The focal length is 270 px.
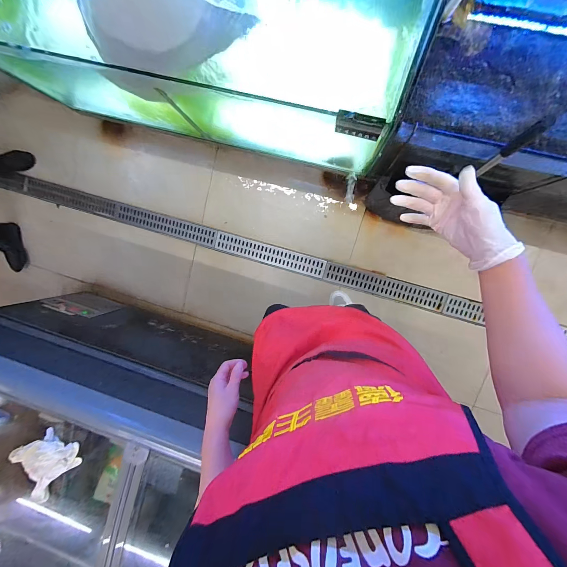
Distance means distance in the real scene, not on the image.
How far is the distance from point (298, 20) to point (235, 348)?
1.205m

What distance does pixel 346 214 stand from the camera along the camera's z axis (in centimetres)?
126.3

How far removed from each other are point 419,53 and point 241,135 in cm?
69.9

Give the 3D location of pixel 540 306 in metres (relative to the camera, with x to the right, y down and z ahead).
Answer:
(0.327, 0.029, 0.337)

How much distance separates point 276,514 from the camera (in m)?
0.210

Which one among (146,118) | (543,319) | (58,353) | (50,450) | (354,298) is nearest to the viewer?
(543,319)

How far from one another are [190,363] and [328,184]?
101.3 centimetres

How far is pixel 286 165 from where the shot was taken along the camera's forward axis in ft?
4.155

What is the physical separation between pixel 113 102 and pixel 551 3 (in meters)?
1.353

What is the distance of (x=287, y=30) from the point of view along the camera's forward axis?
2.233 feet

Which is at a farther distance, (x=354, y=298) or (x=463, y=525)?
(x=354, y=298)

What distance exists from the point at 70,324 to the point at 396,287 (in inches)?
55.93

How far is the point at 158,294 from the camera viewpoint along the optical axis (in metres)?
1.392

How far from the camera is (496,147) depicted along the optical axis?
0.625 metres

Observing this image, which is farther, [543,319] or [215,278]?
[215,278]

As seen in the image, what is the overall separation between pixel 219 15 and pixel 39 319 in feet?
3.899

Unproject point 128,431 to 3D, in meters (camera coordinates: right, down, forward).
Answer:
(-0.413, 0.392, 0.713)

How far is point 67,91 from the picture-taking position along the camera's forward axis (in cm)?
106.2

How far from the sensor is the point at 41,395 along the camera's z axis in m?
0.780

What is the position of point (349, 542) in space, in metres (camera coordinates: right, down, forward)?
(0.045, 0.178, 0.185)

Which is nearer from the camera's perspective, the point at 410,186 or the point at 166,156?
the point at 410,186

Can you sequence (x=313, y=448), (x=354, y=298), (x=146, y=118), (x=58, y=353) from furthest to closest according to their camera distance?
1. (x=354, y=298)
2. (x=146, y=118)
3. (x=58, y=353)
4. (x=313, y=448)

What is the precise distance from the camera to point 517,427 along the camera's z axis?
0.298m
